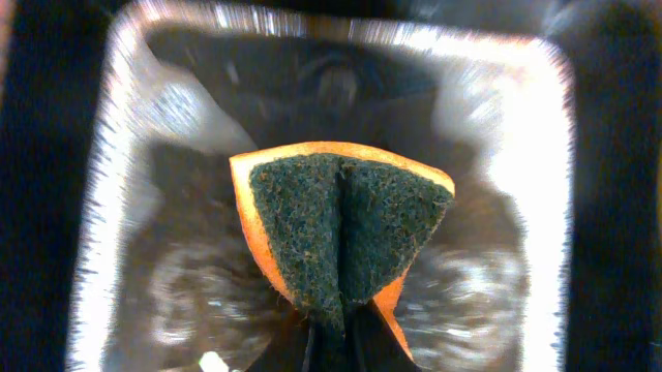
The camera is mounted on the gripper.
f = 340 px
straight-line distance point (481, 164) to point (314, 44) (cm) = 8
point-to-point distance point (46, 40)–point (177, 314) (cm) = 10
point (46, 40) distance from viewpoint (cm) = 10
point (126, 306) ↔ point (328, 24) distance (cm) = 13
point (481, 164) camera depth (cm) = 13
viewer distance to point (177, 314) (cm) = 12
